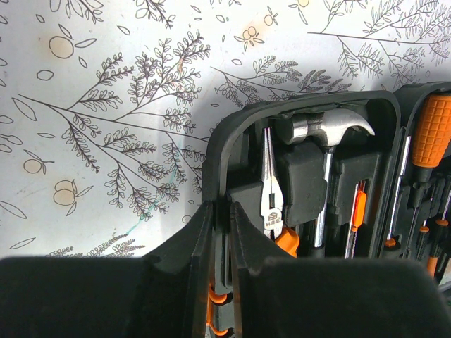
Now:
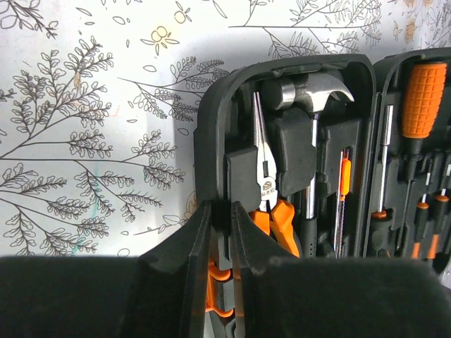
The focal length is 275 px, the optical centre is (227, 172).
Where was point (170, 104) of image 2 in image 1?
[247, 95]
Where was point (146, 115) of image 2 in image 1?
[227, 101]
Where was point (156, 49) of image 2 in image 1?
[245, 46]
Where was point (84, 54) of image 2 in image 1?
[189, 44]
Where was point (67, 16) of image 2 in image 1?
[182, 11]
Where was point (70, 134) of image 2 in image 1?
[166, 109]
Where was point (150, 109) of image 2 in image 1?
[230, 97]
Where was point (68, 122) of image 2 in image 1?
[167, 99]
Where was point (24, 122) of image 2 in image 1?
[136, 94]
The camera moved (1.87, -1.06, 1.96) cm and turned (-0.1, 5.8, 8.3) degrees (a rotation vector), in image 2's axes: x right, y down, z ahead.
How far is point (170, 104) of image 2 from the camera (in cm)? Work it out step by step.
Same point in image 1: (247, 95)
Lens distortion: small
Corrected for the turn = (247, 95) rotated by (0.1, -5.8, -8.3) degrees = (208, 94)
Shift in x = 208 - 170 = 38 px
Pixels from centre = 208 - 227 = -19 px
Depth = (focal length × move right - pixels from centre × move ahead) / shift = (275 × 1.87 - (-19) × 1.96) / 38 = (514.25 - (-37.24)) / 38 = 551.49 / 38 = 14.5 cm
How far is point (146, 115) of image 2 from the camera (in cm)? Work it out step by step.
Same point in image 1: (227, 101)
Lens distortion: small
Corrected for the turn = (227, 101) rotated by (0.1, -5.8, -8.3) degrees = (189, 103)
Shift in x = 189 - 146 = 43 px
Pixels from centre = 189 - 227 = -38 px
Depth = (focal length × move right - pixels from centre × move ahead) / shift = (275 × 1.87 - (-38) × 1.96) / 43 = (514.25 - (-74.48)) / 43 = 588.73 / 43 = 13.7 cm
